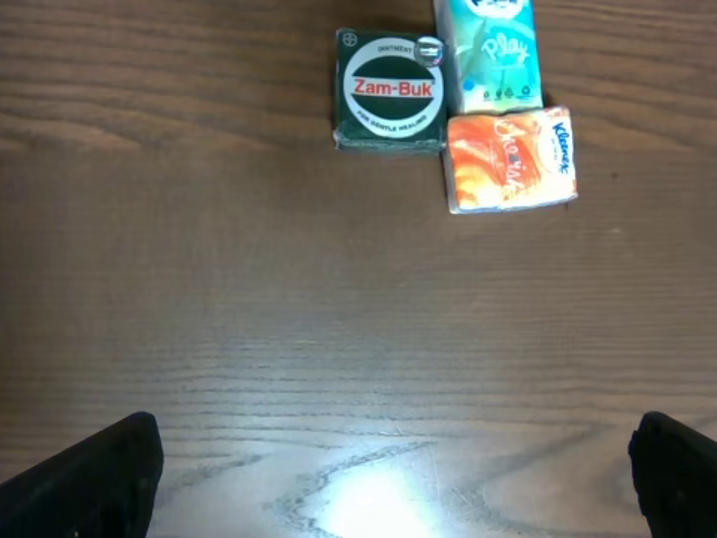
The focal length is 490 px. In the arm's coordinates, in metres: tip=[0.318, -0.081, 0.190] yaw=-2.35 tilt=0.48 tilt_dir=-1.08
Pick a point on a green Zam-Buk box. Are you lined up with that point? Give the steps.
Green Zam-Buk box: pixel (392, 106)
Where the gripper would land: (341, 325)
Error right in the image ≈ 0.025 m
Error up in the image ≈ 0.124 m
Image right, in the arm's axes = (cos(yaw), sin(yaw)) = (cos(-2.35), sin(-2.35)) = (-0.703, -0.711)
Image up, in the arm's axes = (-sin(yaw), cos(yaw)) = (0.711, -0.703)
Move = error right × image right + error up × image up = 0.025 × (-0.703, -0.711) + 0.124 × (0.711, -0.703) = (0.071, -0.105) m
Target = tip + move = (0.318, -0.081) + (0.071, -0.105) = (0.389, -0.186) m
Length of the move = √(0.071² + (-0.105)²) = 0.127 m
Lined up (within 0.02 m)? 0.127 ≥ 0.02, so no
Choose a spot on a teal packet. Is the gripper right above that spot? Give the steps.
Teal packet: pixel (484, 27)
Where the gripper would land: (341, 325)
Error right in the image ≈ 0.075 m
Error up in the image ≈ 0.168 m
Image right, in the arm's axes = (cos(yaw), sin(yaw)) = (cos(-2.35), sin(-2.35)) = (-0.703, -0.711)
Image up, in the arm's axes = (-sin(yaw), cos(yaw)) = (0.711, -0.703)
Move = error right × image right + error up × image up = 0.075 × (-0.703, -0.711) + 0.168 × (0.711, -0.703) = (0.067, -0.171) m
Target = tip + move = (0.318, -0.081) + (0.067, -0.171) = (0.385, -0.252) m
Length of the move = √(0.067² + (-0.171)²) = 0.184 m
Lined up (within 0.02 m)? 0.184 ≥ 0.02, so no
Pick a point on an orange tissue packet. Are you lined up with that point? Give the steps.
Orange tissue packet: pixel (511, 156)
Where the gripper would land: (341, 325)
Error right in the image ≈ 0.093 m
Error up in the image ≈ 0.098 m
Image right, in the arm's axes = (cos(yaw), sin(yaw)) = (cos(-2.35), sin(-2.35)) = (-0.703, -0.711)
Image up, in the arm's axes = (-sin(yaw), cos(yaw)) = (0.711, -0.703)
Move = error right × image right + error up × image up = 0.093 × (-0.703, -0.711) + 0.098 × (0.711, -0.703) = (0.004, -0.135) m
Target = tip + move = (0.318, -0.081) + (0.004, -0.135) = (0.322, -0.216) m
Length of the move = √(0.004² + (-0.135)²) = 0.135 m
Lined up (within 0.02 m)? 0.135 ≥ 0.02, so no
